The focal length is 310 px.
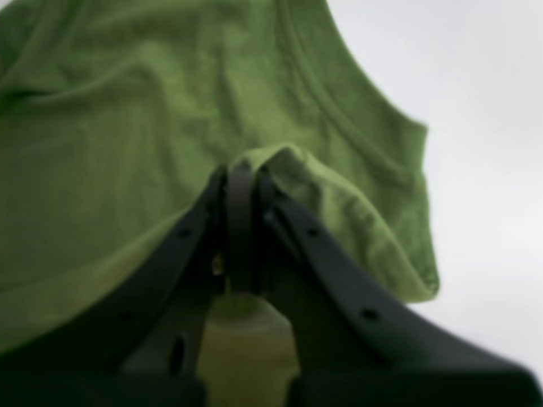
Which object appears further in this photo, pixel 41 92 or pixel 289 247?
pixel 41 92

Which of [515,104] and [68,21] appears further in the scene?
[68,21]

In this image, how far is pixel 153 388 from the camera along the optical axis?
1.44 inches

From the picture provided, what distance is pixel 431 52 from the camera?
0.152 meters

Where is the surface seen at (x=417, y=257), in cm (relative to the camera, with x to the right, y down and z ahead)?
(6.6, 2.4, 14.5)

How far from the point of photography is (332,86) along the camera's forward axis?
0.167m

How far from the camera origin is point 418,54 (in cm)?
15.4

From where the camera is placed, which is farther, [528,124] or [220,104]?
[220,104]

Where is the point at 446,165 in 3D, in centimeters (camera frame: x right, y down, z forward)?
(7.9, -1.7, 14.7)

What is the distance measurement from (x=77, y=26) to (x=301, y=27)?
190 millimetres

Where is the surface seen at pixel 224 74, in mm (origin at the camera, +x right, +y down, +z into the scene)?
(-29, -78, 186)

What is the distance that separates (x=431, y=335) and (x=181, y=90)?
0.645 ft

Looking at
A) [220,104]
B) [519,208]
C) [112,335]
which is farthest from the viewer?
[220,104]

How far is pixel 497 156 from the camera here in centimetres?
14.1

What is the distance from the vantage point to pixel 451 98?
0.148m

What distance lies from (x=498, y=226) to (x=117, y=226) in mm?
209

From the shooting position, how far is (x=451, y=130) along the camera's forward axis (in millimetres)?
147

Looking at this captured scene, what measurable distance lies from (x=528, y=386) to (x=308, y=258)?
1.62 inches

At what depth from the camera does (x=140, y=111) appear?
0.208m

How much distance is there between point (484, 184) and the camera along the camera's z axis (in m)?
0.141

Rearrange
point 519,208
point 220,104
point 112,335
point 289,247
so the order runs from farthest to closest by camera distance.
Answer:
point 220,104 → point 519,208 → point 289,247 → point 112,335

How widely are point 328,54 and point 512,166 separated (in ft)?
0.331

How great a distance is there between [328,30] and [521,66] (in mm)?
89
